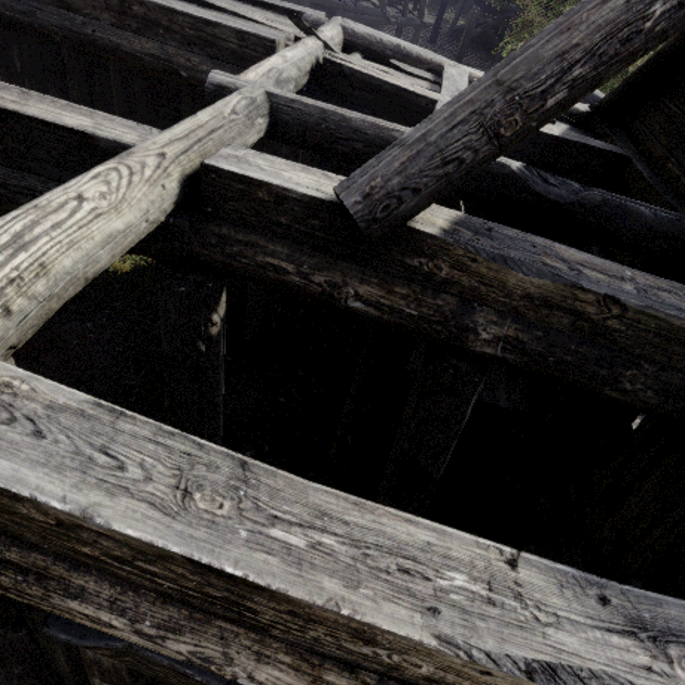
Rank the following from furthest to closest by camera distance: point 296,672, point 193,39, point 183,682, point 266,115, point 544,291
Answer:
point 193,39
point 266,115
point 544,291
point 183,682
point 296,672

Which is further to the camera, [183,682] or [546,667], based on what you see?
[183,682]

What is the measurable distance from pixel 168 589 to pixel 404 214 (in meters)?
2.45

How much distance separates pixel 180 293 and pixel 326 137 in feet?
6.78

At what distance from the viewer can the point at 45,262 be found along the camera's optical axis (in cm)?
206

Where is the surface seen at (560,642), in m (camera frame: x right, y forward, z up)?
(0.69, 1.43, -0.96)

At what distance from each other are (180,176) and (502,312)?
2394 millimetres

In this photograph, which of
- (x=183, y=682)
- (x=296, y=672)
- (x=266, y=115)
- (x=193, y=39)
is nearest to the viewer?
(x=296, y=672)

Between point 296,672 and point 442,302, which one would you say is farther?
point 442,302

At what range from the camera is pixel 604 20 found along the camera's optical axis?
2833mm

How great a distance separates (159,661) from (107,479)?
109 cm

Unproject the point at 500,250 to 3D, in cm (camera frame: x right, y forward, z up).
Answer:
(105, 329, 60)

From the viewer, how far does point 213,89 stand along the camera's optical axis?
4.62 metres

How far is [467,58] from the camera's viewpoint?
36.9 meters

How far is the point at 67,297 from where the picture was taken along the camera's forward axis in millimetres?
2233

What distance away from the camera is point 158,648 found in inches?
64.3

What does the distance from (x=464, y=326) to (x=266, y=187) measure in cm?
166

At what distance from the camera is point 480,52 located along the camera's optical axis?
38.9 metres

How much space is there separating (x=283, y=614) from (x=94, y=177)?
7.74 ft

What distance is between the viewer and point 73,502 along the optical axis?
1.34m

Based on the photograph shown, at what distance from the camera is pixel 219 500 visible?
147 cm

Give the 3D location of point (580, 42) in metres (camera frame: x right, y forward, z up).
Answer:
(1.31, 2.84, 1.63)

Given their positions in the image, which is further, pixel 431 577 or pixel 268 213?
pixel 268 213
